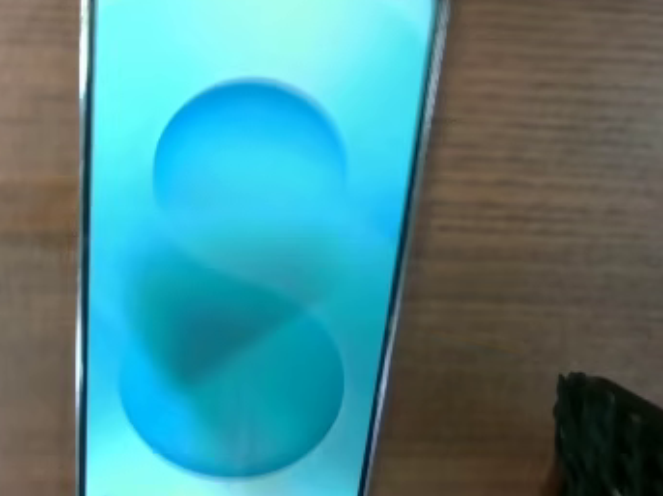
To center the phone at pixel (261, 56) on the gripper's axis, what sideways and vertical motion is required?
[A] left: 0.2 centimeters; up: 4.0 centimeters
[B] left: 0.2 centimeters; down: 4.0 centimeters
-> A
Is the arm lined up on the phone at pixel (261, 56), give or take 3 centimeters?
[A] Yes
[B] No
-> B
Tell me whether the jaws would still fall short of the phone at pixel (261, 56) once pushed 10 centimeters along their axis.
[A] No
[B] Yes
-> A
